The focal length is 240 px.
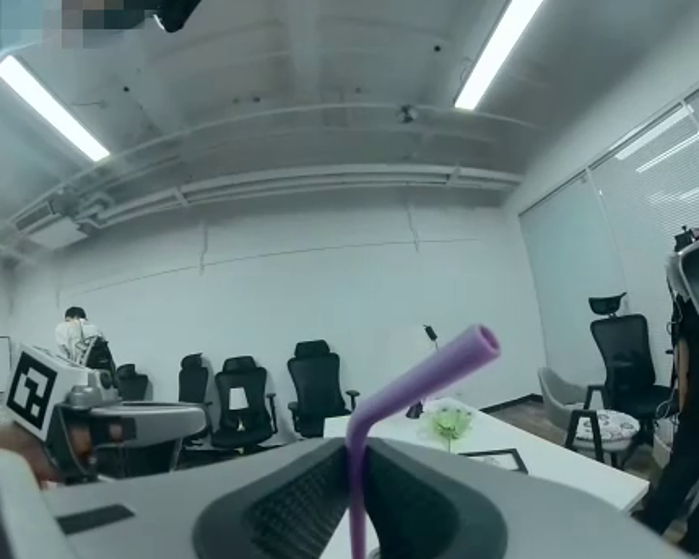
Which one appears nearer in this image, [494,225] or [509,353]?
[509,353]

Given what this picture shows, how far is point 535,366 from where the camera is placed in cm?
249.0

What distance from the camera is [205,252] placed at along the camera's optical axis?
2.692m

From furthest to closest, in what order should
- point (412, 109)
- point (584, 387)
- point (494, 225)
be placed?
point (494, 225), point (412, 109), point (584, 387)

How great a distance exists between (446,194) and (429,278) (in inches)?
50.31

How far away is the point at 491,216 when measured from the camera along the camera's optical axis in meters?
3.096

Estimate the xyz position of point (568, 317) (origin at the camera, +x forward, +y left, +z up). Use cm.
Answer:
(205.8, -234.8, -32.1)

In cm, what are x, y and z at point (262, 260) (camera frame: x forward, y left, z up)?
(269.7, 96.6, 22.2)

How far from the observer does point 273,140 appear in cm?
272.7

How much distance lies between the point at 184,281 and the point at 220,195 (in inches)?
41.10

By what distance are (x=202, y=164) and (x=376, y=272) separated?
239.9 centimetres

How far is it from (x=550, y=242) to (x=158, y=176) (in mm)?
4556

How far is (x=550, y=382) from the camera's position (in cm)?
108.4

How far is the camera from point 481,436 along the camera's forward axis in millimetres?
580

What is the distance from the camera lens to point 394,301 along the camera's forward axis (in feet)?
8.664

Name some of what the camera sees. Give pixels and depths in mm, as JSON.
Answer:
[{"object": "bent purple straw", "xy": [361, 506], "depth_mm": 83}]

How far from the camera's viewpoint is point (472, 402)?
2.372 metres

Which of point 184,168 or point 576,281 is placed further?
point 184,168
